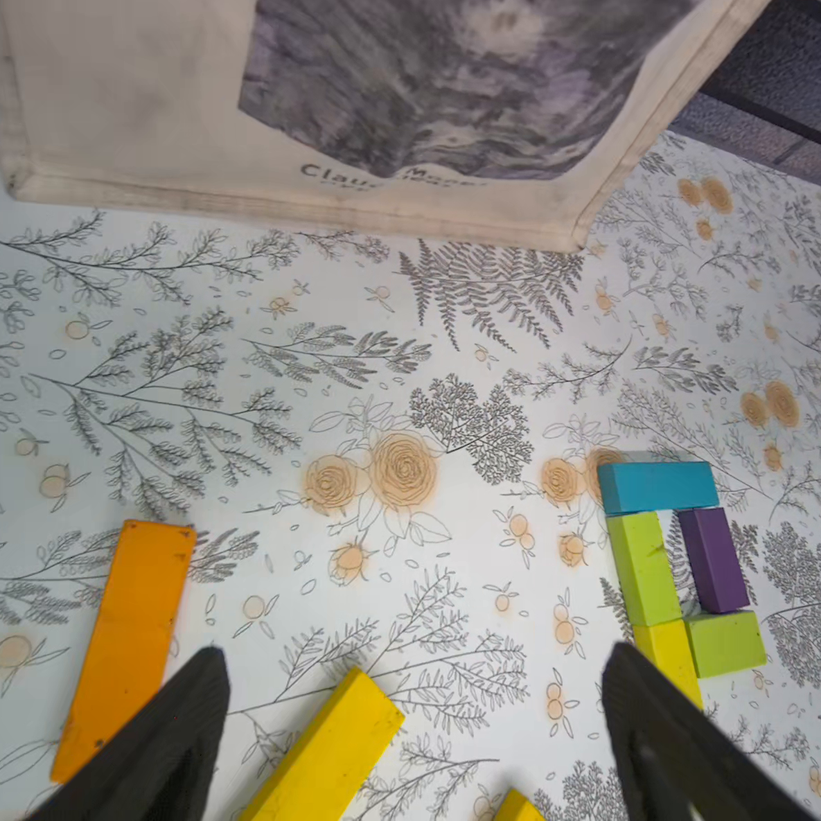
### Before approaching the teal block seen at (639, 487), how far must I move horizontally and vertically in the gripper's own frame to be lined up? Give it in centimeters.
right: 14.9 centimeters and down: 9.4 centimeters

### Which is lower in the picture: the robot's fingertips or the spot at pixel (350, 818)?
the spot at pixel (350, 818)

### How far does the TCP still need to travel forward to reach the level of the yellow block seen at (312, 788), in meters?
0.043 meters

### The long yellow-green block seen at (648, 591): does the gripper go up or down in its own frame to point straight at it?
down

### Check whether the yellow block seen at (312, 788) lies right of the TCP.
no

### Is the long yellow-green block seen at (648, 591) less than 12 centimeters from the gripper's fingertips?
no

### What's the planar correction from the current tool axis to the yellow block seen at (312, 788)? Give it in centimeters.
left: 4.0 centimeters and down: 13.2 centimeters

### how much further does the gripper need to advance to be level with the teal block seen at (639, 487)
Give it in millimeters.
184 millimeters

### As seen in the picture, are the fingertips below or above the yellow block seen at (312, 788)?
above

